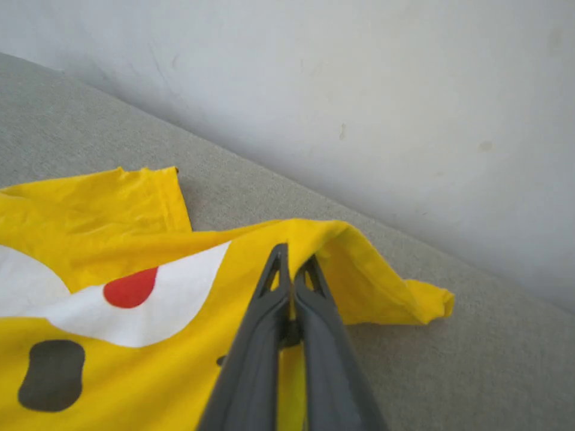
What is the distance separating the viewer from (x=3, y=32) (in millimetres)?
532

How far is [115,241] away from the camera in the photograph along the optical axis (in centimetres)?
19.6

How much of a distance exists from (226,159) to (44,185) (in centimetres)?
14.2

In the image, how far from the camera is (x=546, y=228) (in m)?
0.266

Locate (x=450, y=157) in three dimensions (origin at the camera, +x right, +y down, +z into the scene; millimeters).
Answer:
(148, -53, 264)

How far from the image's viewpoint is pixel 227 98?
360mm

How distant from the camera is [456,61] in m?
0.205

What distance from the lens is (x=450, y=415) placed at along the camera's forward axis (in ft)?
0.557

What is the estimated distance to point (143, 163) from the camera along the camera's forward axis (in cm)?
27.0

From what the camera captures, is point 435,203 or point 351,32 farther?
point 435,203

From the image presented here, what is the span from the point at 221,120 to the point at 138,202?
210mm

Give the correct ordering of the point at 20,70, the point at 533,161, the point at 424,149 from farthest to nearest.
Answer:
the point at 20,70 > the point at 424,149 > the point at 533,161

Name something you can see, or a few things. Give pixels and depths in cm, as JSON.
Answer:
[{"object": "garment", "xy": [91, 204], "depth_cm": 21.6}, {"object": "pale wall", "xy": [390, 90], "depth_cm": 24.6}]

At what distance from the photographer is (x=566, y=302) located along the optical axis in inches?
12.48

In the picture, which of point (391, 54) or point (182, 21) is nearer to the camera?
point (391, 54)

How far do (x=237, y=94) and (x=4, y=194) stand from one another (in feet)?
0.779

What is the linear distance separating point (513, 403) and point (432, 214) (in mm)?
192

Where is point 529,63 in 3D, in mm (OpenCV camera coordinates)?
(157, -99, 183)
